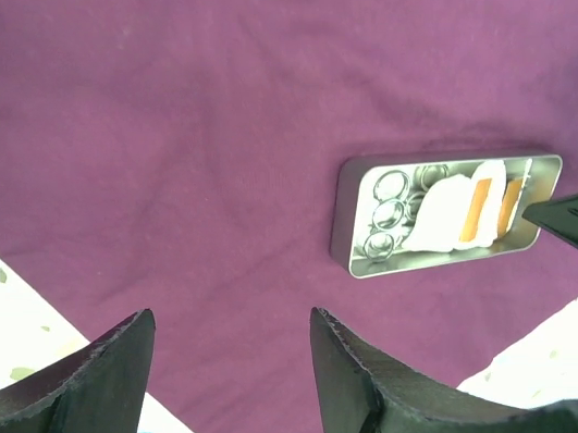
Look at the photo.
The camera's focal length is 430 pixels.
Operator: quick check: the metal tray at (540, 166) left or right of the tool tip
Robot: right
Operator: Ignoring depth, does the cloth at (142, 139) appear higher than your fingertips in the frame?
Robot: yes
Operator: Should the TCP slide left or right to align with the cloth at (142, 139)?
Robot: left
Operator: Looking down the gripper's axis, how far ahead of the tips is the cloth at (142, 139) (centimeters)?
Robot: 13.6 cm
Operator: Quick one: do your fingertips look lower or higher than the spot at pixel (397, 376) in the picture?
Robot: higher
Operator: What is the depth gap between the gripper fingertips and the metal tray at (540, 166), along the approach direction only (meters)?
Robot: 0.208 m
